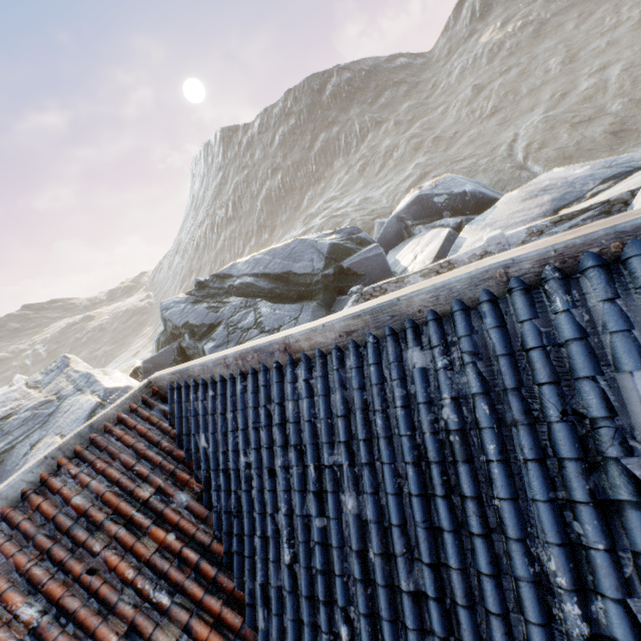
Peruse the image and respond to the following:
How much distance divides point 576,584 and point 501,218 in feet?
59.5

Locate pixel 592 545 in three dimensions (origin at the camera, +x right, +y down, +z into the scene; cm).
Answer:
(137, 113, 161)

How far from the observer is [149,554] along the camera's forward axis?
3174 mm

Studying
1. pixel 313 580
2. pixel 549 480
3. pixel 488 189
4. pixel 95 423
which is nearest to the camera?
pixel 549 480

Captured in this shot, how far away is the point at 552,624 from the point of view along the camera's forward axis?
1.69 metres

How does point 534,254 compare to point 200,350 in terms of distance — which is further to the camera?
point 200,350

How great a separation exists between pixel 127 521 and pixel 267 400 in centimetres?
199

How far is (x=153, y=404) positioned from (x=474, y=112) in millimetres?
65001

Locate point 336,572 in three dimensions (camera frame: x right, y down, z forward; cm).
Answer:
(12, 194, 247)

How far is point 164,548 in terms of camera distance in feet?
10.7

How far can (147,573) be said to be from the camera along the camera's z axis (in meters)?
3.11

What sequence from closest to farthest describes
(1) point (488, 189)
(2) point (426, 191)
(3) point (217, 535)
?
1. (3) point (217, 535)
2. (2) point (426, 191)
3. (1) point (488, 189)

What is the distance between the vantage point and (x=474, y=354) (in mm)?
2090

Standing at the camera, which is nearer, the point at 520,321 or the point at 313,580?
the point at 520,321

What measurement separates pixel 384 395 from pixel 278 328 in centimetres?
1386

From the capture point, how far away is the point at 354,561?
2396 mm

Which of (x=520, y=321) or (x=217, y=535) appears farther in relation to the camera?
(x=217, y=535)

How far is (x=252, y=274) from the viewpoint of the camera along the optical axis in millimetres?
19719

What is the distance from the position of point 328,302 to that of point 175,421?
46.0ft

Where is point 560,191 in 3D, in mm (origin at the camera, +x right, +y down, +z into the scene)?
(11765, -6312, 15719)

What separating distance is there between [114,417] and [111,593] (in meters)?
1.94

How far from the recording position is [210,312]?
18.7 meters

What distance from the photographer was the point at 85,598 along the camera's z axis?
9.48 ft
